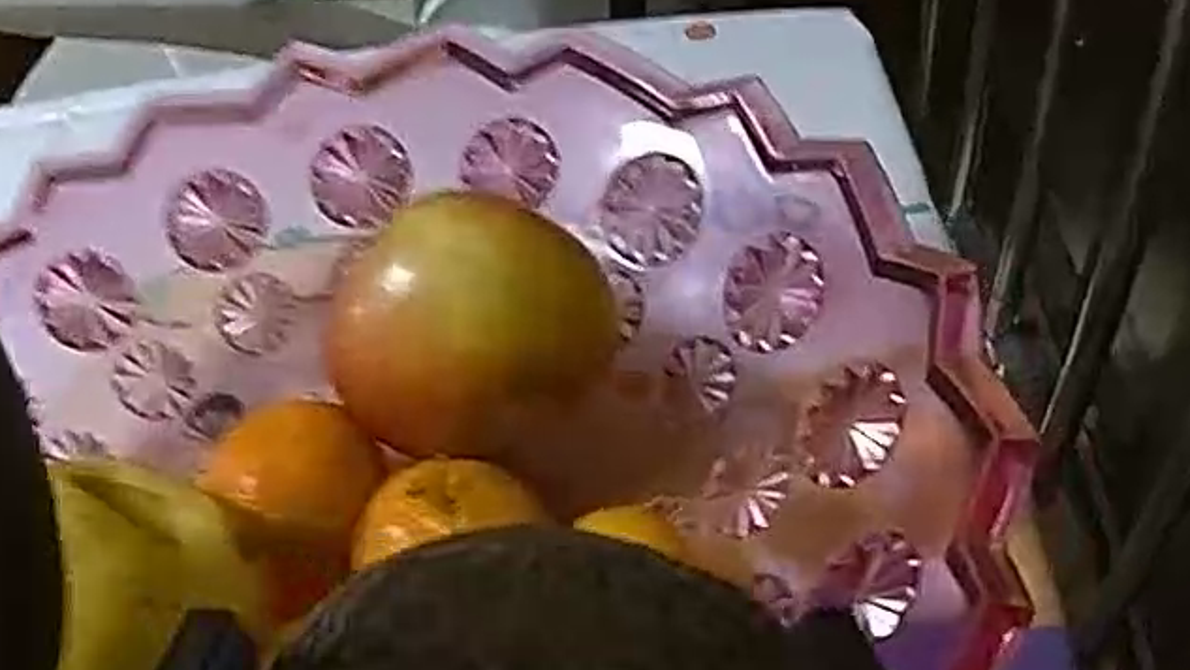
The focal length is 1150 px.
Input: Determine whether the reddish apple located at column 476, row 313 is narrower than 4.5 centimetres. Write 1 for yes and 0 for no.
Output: 0
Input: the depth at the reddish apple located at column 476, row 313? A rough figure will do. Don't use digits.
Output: twenty-four centimetres
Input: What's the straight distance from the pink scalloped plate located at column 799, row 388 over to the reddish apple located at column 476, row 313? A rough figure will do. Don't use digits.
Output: eight centimetres
